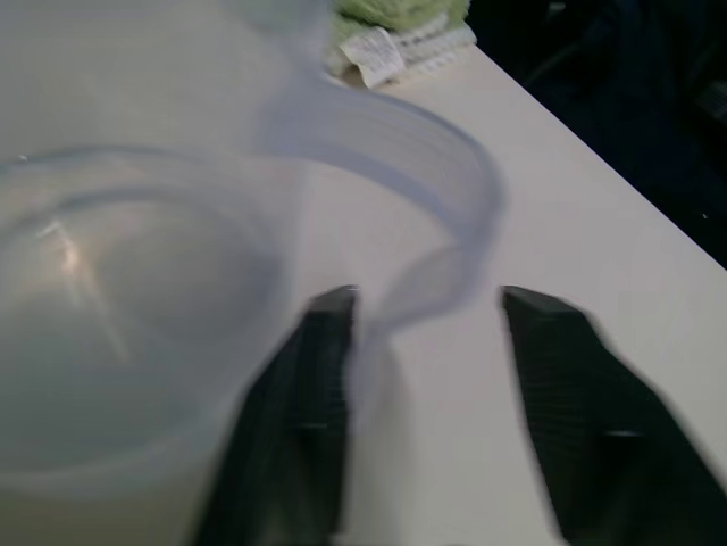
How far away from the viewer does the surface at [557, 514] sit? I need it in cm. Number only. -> 7.4
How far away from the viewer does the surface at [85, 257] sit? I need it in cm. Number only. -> 14.1
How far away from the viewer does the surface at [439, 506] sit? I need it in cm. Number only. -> 11.6
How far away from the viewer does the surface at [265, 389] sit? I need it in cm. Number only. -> 6.9
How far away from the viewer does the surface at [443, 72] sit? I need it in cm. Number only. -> 27.0
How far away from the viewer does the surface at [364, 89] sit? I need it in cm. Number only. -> 24.5
